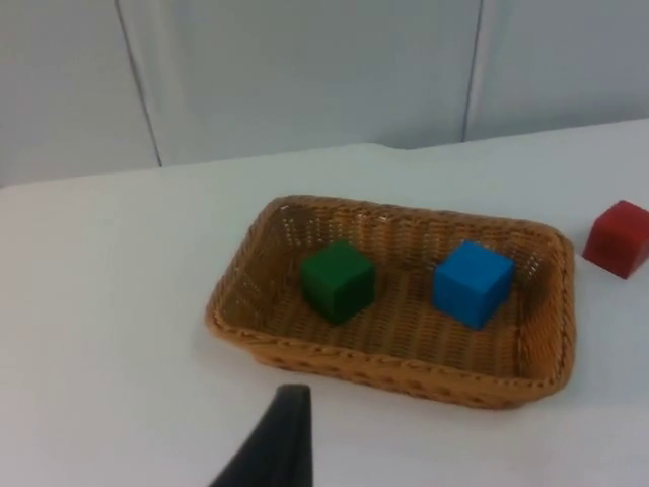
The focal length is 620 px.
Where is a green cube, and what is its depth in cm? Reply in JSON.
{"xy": [337, 282], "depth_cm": 53.6}
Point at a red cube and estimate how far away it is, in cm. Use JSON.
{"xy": [620, 236], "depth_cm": 58.9}
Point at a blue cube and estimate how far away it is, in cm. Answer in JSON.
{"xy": [472, 282], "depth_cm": 52.8}
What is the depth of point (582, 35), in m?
0.76
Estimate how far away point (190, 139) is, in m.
0.77
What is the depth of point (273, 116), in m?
0.76
